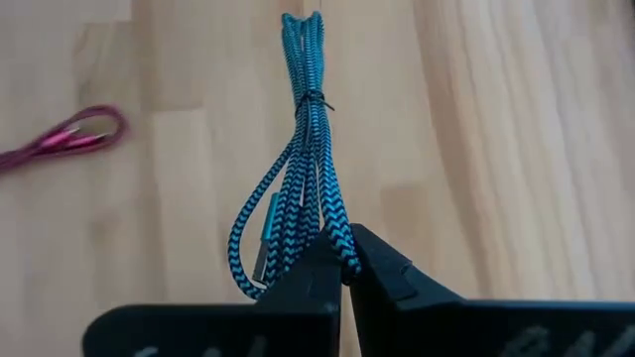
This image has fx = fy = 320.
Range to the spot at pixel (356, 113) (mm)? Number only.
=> 287
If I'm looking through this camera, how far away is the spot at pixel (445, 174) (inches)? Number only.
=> 11.7
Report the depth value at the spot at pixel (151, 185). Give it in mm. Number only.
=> 246
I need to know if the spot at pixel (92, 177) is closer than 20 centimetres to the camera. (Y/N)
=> N
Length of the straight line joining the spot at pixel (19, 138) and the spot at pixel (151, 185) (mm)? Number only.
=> 97
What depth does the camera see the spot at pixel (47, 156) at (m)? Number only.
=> 0.228
